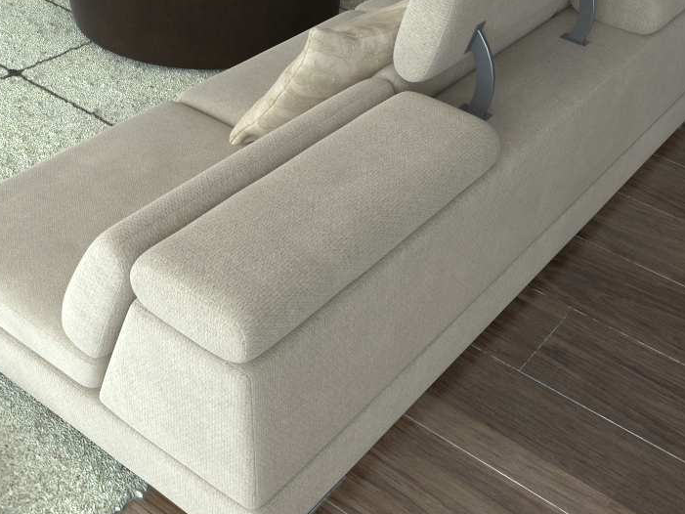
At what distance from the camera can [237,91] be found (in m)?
2.38

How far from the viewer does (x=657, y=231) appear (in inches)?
103

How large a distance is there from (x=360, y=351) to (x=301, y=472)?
0.26 m

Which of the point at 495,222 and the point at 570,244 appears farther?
the point at 570,244

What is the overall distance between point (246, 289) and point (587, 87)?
1152mm

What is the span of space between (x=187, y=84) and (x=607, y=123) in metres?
1.54

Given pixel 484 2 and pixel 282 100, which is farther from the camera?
pixel 282 100

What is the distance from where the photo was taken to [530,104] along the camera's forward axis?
78.5 inches

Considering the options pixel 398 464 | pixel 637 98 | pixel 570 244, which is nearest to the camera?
pixel 398 464

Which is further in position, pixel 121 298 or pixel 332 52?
pixel 332 52

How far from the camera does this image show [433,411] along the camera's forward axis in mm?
2040

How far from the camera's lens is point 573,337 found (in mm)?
2250

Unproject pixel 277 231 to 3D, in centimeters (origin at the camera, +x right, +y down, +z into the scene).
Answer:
(-11, -4, 142)

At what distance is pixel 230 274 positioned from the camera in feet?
4.39

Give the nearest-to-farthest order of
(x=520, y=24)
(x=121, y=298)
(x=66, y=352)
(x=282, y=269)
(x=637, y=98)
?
(x=282, y=269) → (x=121, y=298) → (x=66, y=352) → (x=520, y=24) → (x=637, y=98)

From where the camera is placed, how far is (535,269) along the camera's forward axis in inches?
90.6

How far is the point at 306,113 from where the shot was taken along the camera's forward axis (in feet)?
5.70

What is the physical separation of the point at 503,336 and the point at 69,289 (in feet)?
3.76

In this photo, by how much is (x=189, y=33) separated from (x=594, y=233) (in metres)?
1.55

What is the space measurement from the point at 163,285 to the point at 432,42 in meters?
0.77

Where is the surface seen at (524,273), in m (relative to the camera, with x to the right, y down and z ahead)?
(0.47, 0.04, 2.24)

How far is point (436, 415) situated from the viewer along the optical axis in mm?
2030

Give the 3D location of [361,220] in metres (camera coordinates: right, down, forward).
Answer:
(0.03, -0.06, 1.46)
